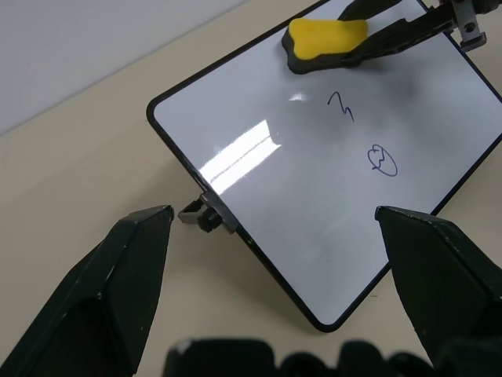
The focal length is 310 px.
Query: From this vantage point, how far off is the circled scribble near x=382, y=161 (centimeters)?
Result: It's 24.3 centimeters away.
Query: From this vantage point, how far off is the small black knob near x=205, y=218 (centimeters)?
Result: It's 19.6 centimeters away.
